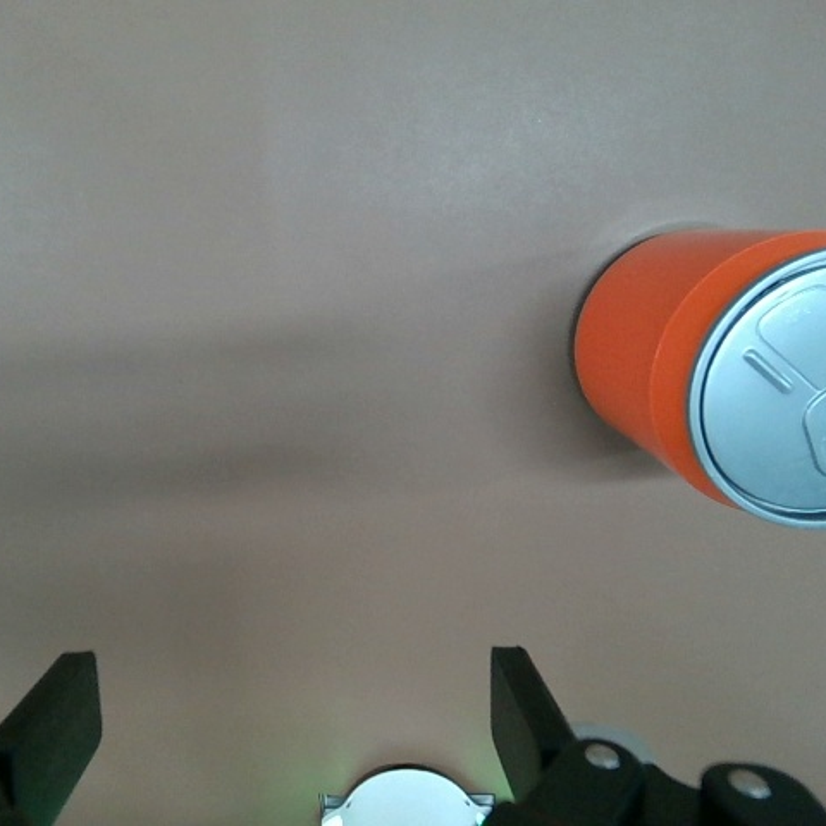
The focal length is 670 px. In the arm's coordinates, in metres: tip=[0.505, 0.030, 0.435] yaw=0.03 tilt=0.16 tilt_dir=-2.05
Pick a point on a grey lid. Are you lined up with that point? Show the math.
Grey lid: pixel (789, 382)
Spot straight below the gripper: (360, 357)
Error right in the picture ≈ 0.249 m
Error up in the picture ≈ 0.019 m, ignoring height (the point only appears below the landing spot because of the viewpoint)
Picture right, in the arm's axes = (cos(yaw), sin(yaw)) = (cos(0.03), sin(0.03)) = (1.000, 0.030)
Picture up, in the arm's axes = (-sin(yaw), cos(yaw)) = (-0.030, 1.000)
Move = error right * picture right + error up * picture up = 0.249 * (1.000, 0.030) + 0.019 * (-0.030, 1.000) = (0.248, 0.026) m
Target = tip + move = (0.505, 0.030) + (0.248, 0.026) = (0.753, 0.056) m
Length of the move = sqrt(0.248^2 + 0.026^2) = 0.249 m
Lined up (within 0.02 m)? 0.249 >= 0.02, so no
